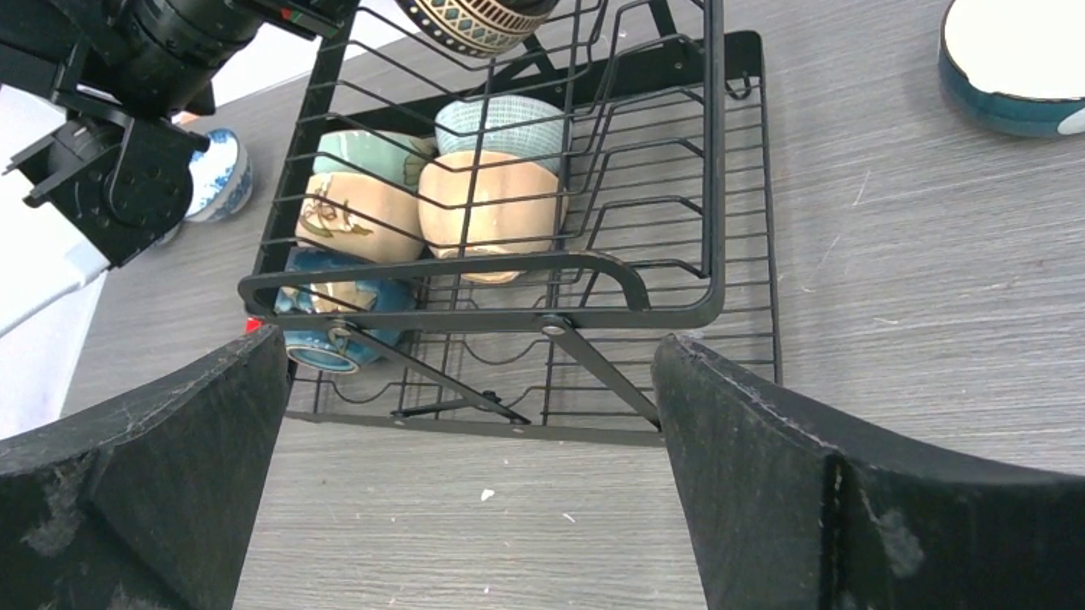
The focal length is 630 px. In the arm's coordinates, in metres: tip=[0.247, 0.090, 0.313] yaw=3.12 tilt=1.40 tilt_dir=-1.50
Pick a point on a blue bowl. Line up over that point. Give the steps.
Blue bowl: at (337, 356)
Where the gripper would land: (704, 510)
Error right in the picture ≈ -0.241 m
Error up in the picture ≈ 0.118 m
Picture right, in the arm's axes = (cos(yaw), sin(yaw)) = (cos(3.12), sin(3.12)) = (-1.000, 0.022)
Picture up, in the arm's axes = (-sin(yaw), cos(yaw)) = (-0.022, -1.000)
Move = error right × picture right + error up × picture up = -0.241 × (-1.000, 0.022) + 0.118 × (-0.022, -1.000) = (0.238, -0.123) m
New position = tip + move = (0.247, 0.090) + (0.238, -0.123) = (0.485, -0.033) m
Distance to move = √(0.238² + (-0.123)²) = 0.268 m
Lined up to begin with (within 0.02 m)? 0.268 ≥ 0.02, so no
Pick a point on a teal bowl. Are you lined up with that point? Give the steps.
Teal bowl: at (525, 122)
Where the gripper would land: (704, 510)
Error right in the picture ≈ -0.065 m
Error up in the picture ≈ 0.256 m
Picture right, in the arm's axes = (cos(yaw), sin(yaw)) = (cos(3.12), sin(3.12)) = (-1.000, 0.022)
Picture up, in the arm's axes = (-sin(yaw), cos(yaw)) = (-0.022, -1.000)
Move = error right × picture right + error up × picture up = -0.065 × (-1.000, 0.022) + 0.256 × (-0.022, -1.000) = (0.059, -0.257) m
New position = tip + move = (0.247, 0.090) + (0.059, -0.257) = (0.306, -0.167) m
Distance to move = √(0.059² + (-0.257)²) = 0.264 m
Lined up (within 0.02 m)? 0.264 ≥ 0.02, so no
